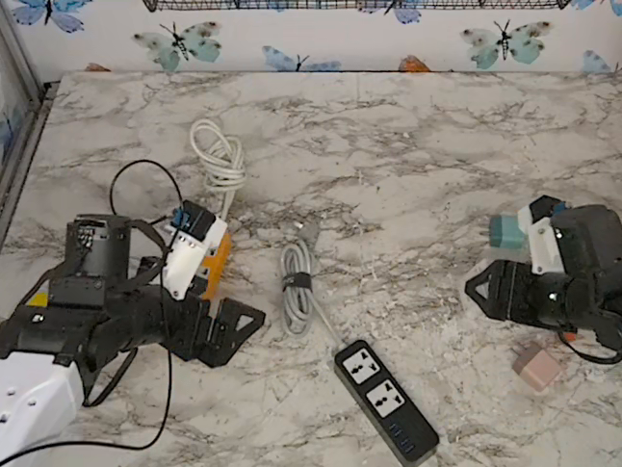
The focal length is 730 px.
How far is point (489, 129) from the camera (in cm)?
117.7
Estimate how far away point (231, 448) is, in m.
0.86
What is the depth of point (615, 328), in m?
0.65
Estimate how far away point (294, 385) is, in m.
0.91
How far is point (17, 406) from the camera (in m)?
0.51
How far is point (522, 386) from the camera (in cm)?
90.4
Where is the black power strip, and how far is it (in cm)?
(387, 407), 86.0 cm
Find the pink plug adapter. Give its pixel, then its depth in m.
(540, 372), 0.899 m
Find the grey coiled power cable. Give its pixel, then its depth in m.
(301, 305), 0.945 m
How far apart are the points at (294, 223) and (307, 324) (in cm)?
15.8
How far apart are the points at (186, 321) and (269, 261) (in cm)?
31.4
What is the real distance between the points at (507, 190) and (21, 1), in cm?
80.7
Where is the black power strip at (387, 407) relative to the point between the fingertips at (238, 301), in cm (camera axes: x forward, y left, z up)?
5.1, -16.9, -13.5
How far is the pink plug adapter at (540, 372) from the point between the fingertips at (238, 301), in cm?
38.7
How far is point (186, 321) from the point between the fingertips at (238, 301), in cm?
10.6
